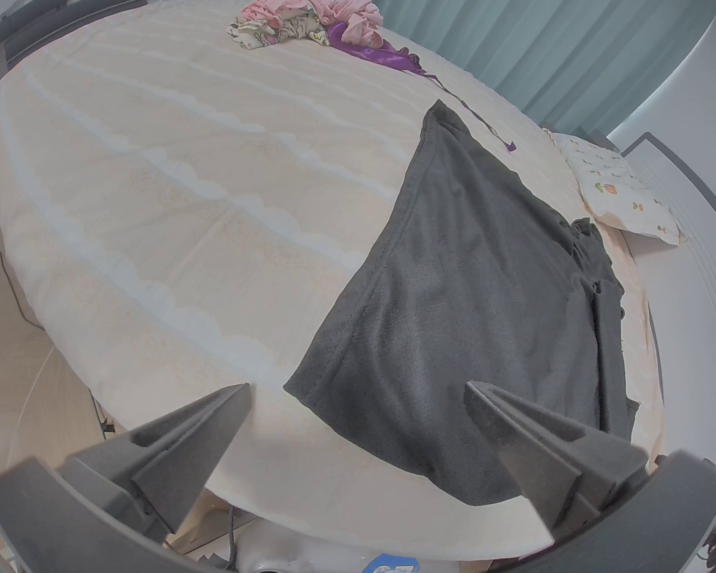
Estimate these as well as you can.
(1) Do you think the spot at (447, 204) or the spot at (331, 329) is closer to the camera?
Solution: The spot at (331, 329)
(2) How far would I have to move to get from the spot at (369, 167) to the spot at (492, 208) in a straight line? (in metres)
Solution: About 0.134 meters
(3) the spot at (263, 251) further than 0.06 meters from cam
Solution: Yes
(4) From where the camera stands, is the spot at (364, 216) or the spot at (369, 167) closer?
Solution: The spot at (364, 216)
(5) which is deeper the spot at (361, 199) or the spot at (492, 208)
Solution: The spot at (492, 208)
(6) Distance between the spot at (447, 204) and the spot at (263, 251) please
(in metres)
Solution: About 0.157 meters
